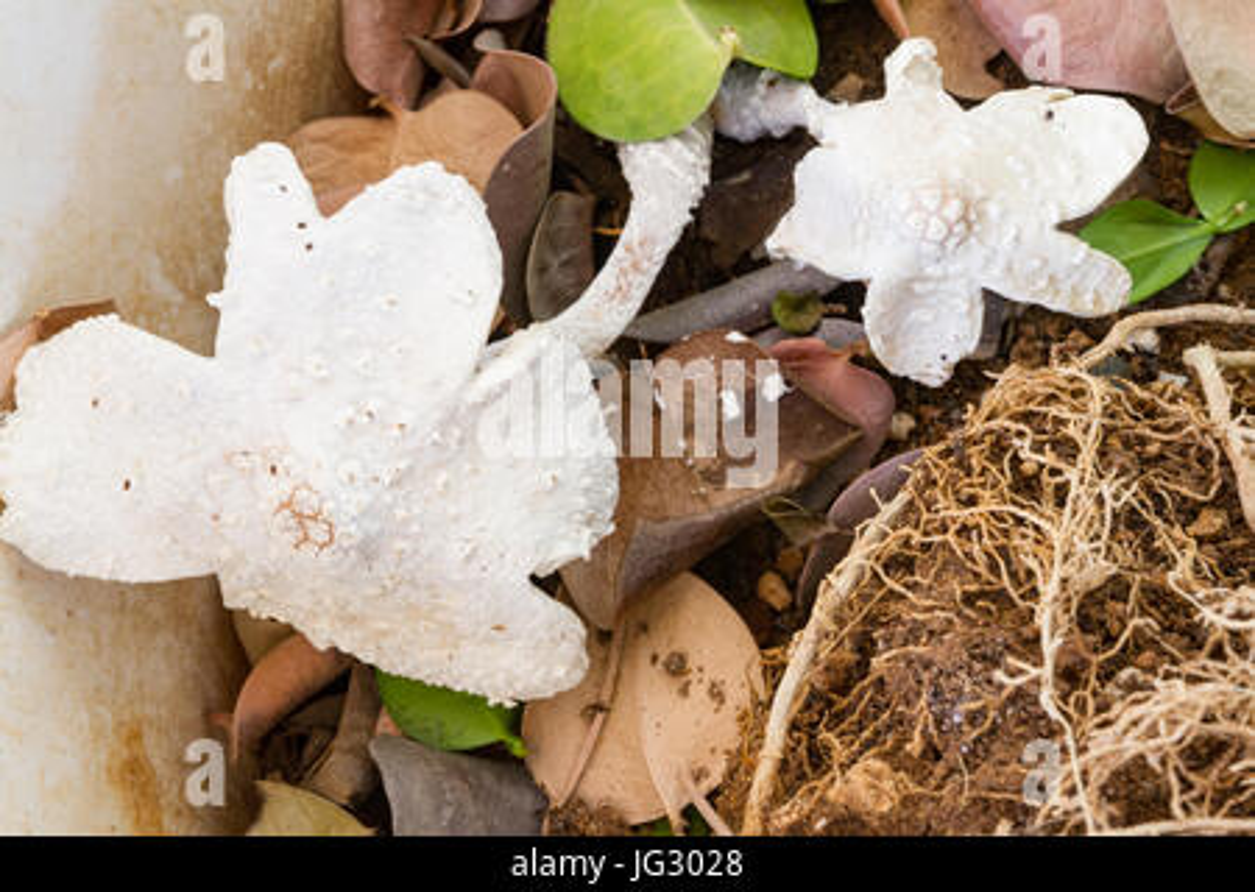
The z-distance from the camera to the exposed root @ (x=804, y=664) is 37.0 cm.
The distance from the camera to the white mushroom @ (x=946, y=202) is 37.5 cm.
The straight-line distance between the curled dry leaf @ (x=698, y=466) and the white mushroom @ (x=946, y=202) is 7.0 cm.
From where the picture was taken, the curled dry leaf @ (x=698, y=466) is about 39.7 cm away.
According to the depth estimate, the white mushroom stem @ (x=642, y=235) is 40.7 cm from the camera.
